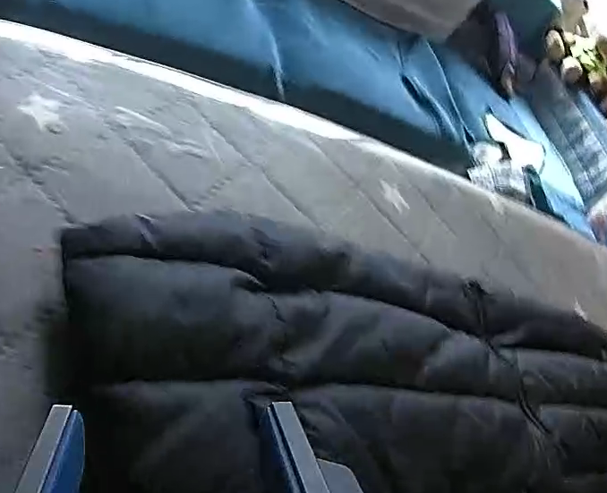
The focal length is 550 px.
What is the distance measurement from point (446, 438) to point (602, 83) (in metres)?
2.062

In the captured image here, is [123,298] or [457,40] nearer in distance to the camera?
[123,298]

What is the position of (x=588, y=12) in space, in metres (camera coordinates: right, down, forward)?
(1.243, -0.955, 1.927)

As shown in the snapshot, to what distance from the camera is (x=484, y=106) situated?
1.572m

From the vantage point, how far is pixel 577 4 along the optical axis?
1.910 metres

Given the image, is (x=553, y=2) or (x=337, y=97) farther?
(x=553, y=2)

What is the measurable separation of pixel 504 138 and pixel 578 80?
25.94 inches

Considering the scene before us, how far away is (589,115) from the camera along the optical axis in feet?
5.649

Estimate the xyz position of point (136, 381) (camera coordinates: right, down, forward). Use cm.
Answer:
(-4.8, 4.0, 15.2)

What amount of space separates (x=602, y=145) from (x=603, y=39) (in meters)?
0.505

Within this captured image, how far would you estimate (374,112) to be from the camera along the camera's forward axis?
1144 millimetres

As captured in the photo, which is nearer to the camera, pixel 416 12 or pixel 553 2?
pixel 416 12

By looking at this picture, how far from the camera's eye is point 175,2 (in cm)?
94.4

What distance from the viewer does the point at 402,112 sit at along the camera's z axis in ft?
3.986

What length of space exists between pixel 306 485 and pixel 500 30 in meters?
1.972

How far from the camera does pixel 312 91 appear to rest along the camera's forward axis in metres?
1.061

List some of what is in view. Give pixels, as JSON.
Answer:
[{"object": "grey star-print mattress", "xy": [38, 155]}, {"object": "black quilted puffer jacket", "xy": [351, 369]}]

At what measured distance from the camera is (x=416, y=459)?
19.0 centimetres
